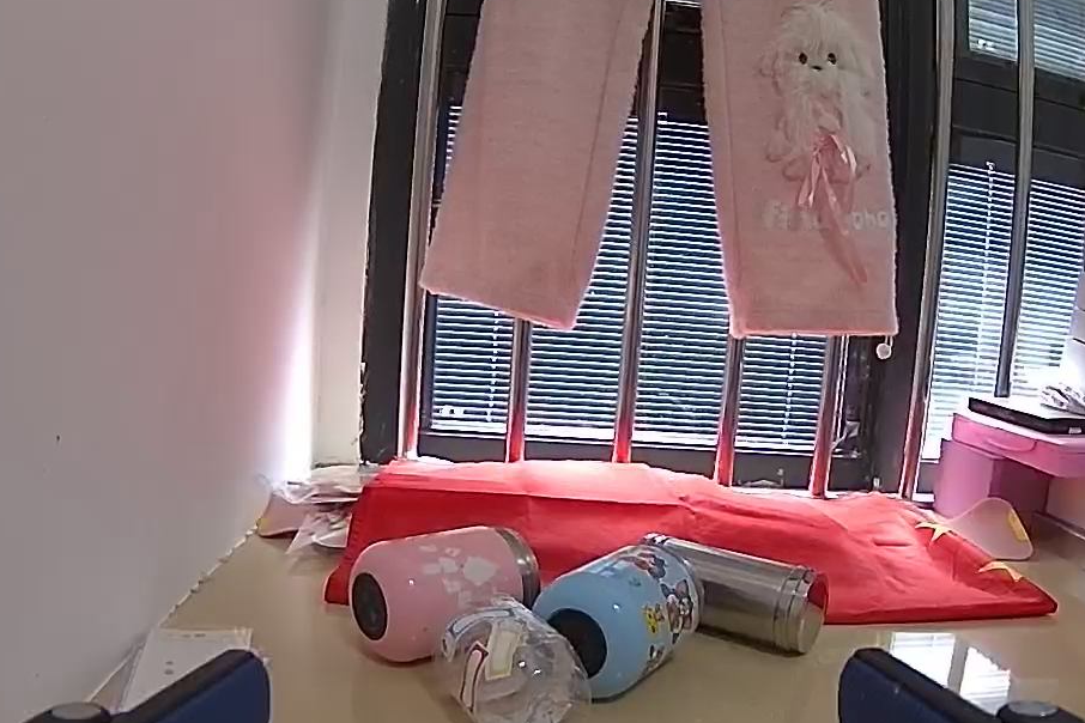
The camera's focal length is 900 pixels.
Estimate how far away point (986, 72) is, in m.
1.097
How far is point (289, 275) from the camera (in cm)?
95.4
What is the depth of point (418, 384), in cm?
106.8
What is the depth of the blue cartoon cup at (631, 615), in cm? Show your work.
Real span ≈ 7.8 cm
Endpoints: (596, 559), (662, 664)
Apparent span = √((662 - 596)² + (664 - 559)²) = 124 px
Depth = focal length · real span / apparent span = 900 · 7.8 / 124 = 56.6 cm
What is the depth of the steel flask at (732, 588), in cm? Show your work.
Real span ≈ 6.1 cm
Endpoints: (722, 634), (740, 555)
Apparent span = √((740 - 722)² + (634 - 555)²) = 81 px
Depth = focal length · real span / apparent span = 900 · 6.1 / 81 = 67.8 cm
